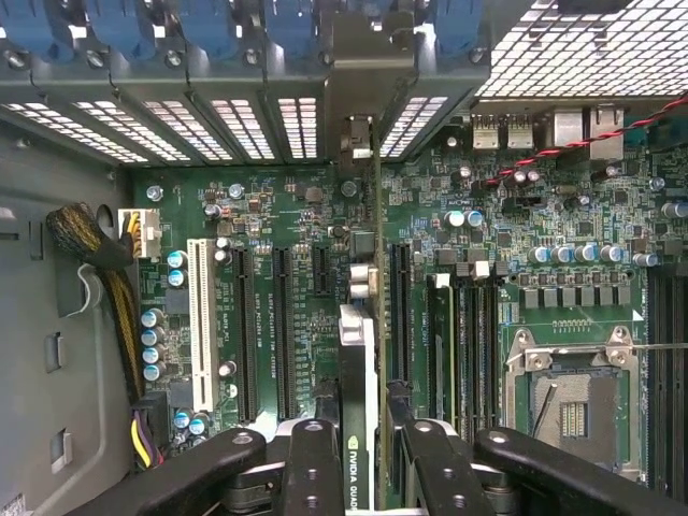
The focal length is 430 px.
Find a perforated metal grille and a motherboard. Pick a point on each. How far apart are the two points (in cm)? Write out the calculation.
Perforated metal grille: pixel (631, 51), depth ≈ 14.6 cm
Motherboard: pixel (519, 319), depth ≈ 22.9 cm
Difference across the image ≈ 10.5 cm
Depth difference = 22.9 - 14.6 = 8.3 cm
Distance = √(difference across the image² + depth difference²) = √(10.5² + 8.3²) = 13.4 cm
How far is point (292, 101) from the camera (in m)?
0.129
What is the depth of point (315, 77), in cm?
11.4
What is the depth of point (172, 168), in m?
0.218
